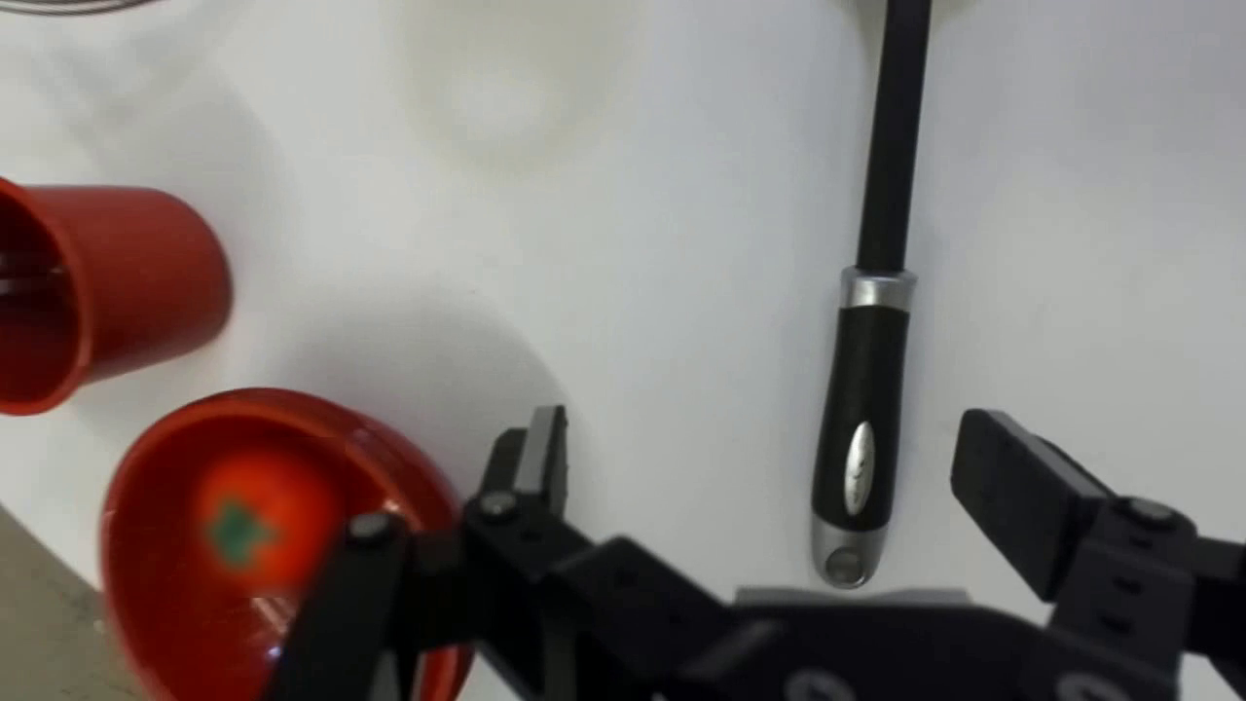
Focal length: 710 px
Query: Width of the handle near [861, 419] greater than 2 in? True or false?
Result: false
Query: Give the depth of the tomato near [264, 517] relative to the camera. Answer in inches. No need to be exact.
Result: 11 in
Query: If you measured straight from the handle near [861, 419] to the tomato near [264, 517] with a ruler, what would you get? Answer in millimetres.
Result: 235 mm
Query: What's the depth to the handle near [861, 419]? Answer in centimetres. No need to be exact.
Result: 26 cm
